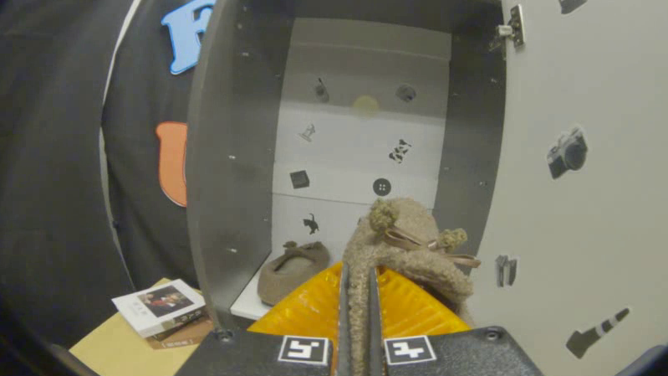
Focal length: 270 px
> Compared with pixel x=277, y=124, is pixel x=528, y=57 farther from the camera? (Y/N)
N
